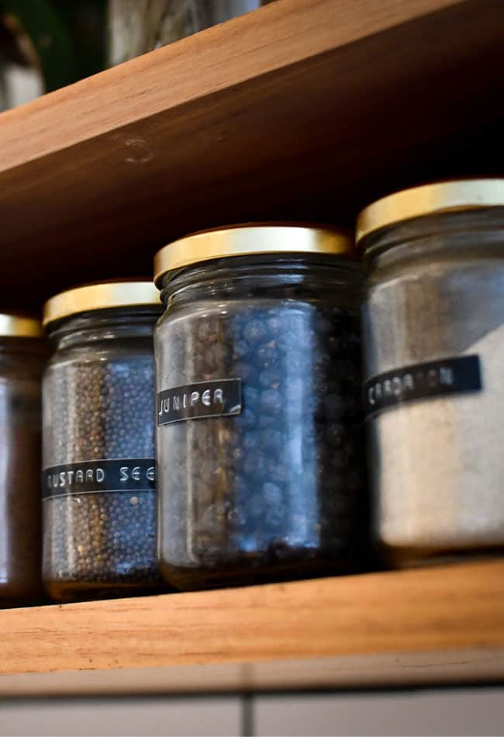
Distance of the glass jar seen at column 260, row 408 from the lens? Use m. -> 0.428 m
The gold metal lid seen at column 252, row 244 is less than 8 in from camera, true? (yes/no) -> No
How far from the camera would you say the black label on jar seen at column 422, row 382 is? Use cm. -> 40.0 cm
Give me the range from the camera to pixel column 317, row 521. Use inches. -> 16.8 in
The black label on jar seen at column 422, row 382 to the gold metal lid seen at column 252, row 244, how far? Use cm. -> 7.2 cm
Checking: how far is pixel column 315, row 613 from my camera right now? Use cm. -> 39.0 cm
